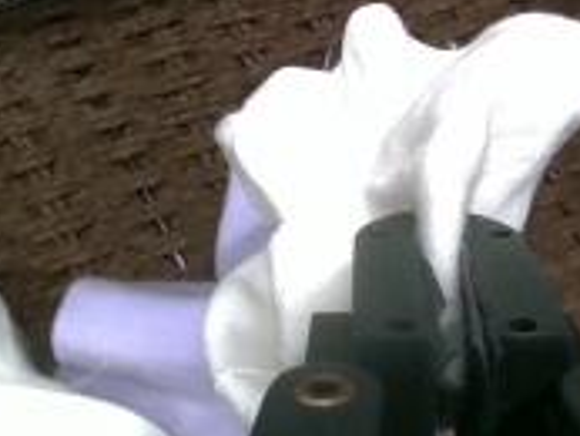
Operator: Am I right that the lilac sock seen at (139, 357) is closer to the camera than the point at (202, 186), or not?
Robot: yes
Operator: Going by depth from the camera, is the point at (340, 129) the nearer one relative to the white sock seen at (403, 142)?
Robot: no
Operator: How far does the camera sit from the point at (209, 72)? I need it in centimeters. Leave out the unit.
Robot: 24.4
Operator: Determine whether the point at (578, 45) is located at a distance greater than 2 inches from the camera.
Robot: yes
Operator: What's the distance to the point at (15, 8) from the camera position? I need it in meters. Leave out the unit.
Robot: 0.242
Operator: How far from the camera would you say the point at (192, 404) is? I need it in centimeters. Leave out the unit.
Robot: 20.2
